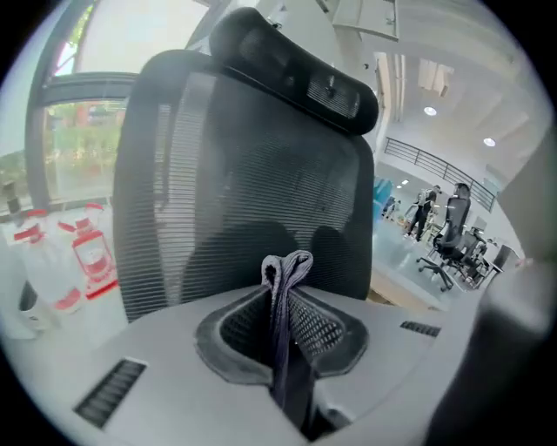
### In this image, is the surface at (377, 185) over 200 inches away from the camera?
no

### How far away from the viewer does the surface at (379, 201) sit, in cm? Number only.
200.1

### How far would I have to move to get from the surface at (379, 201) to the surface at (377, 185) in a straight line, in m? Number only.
0.286

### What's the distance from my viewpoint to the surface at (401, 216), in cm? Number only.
514.2

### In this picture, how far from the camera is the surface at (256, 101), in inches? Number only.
6.8

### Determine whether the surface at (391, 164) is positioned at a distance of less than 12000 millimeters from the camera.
yes

